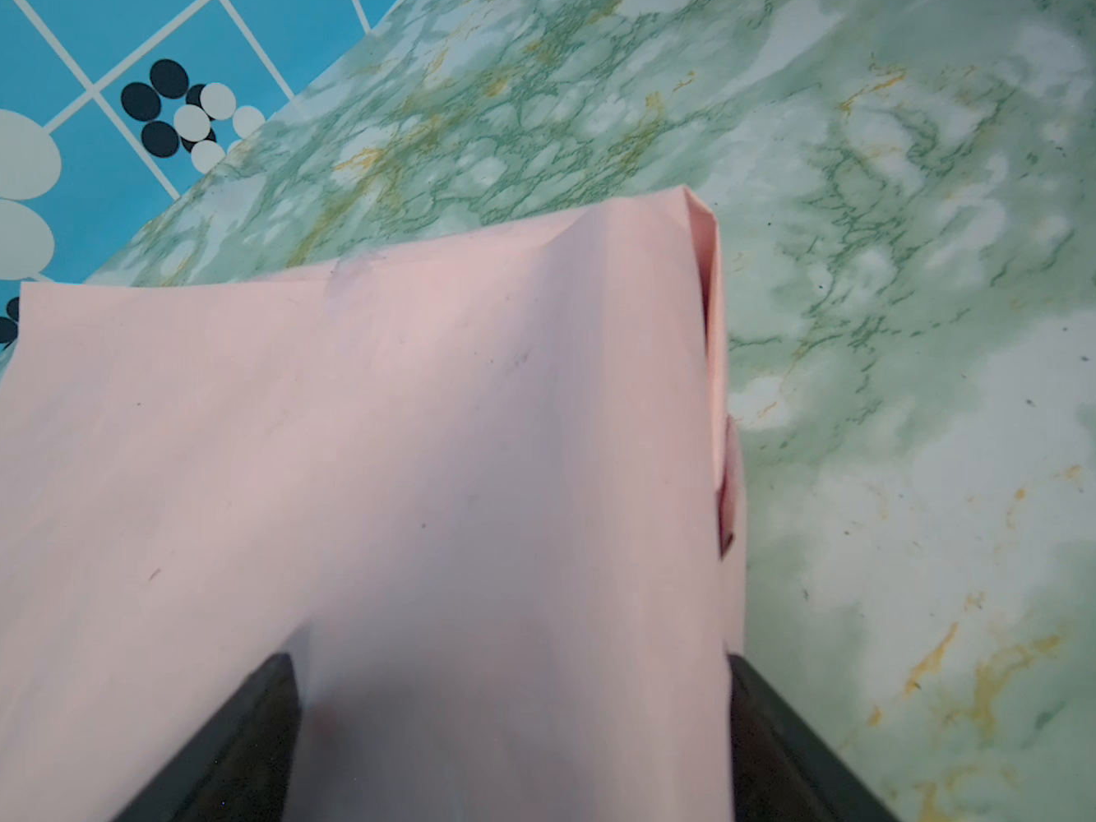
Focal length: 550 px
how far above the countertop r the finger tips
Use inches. 2.5
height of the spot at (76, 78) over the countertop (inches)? 3.0
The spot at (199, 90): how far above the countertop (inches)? 1.1
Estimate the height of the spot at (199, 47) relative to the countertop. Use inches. 1.9
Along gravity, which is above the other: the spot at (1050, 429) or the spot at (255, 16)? spot at (255, 16)
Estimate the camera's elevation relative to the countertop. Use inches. 6.4
